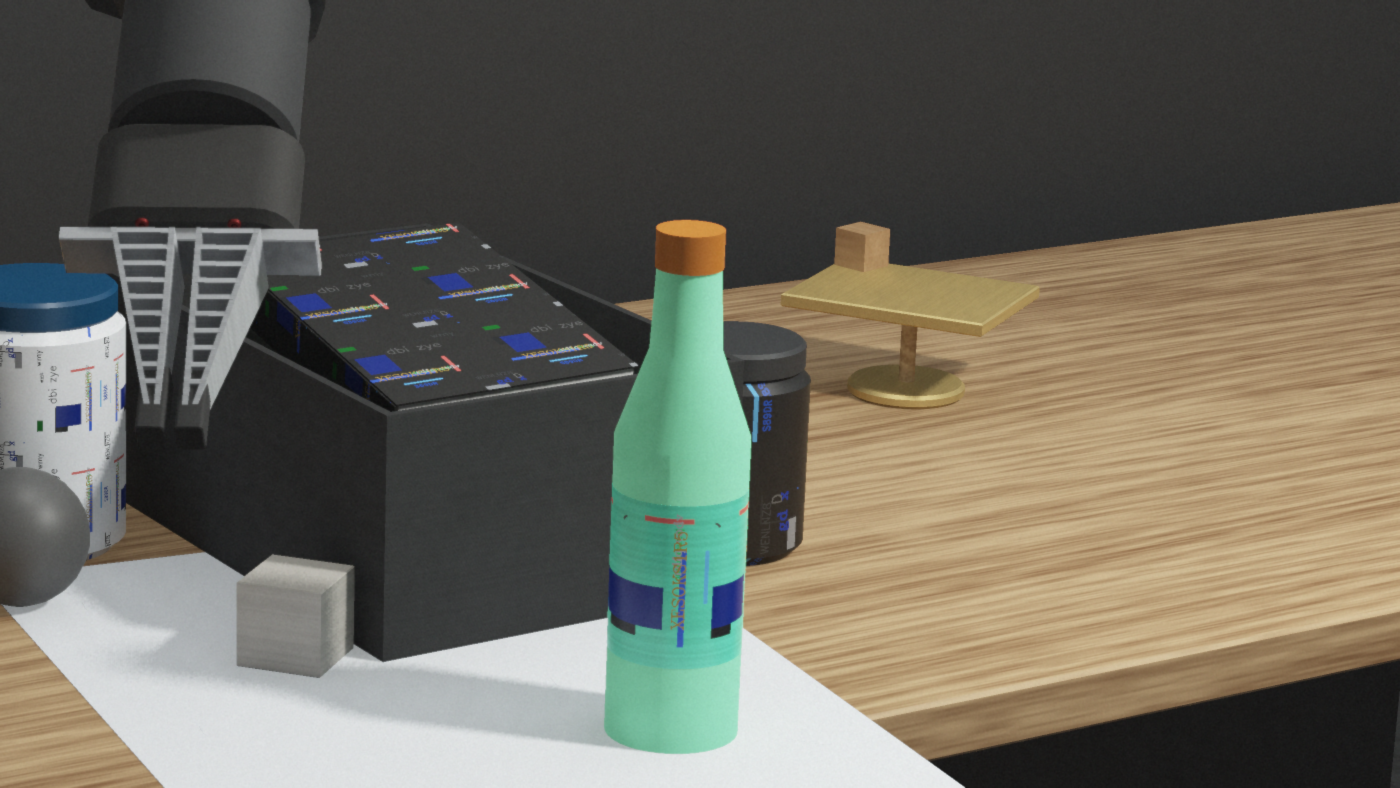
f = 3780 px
Tell me how far into the scene the ball seen at column 39, row 536 sits, measured from the camera.
1.78 metres
How far is the block seen at column 862, row 246 located from the book seen at column 429, row 322?
0.44 metres
Tell me how far it is between the ball seen at column 39, row 536 and the cube seen at column 295, row 616.
0.14 metres
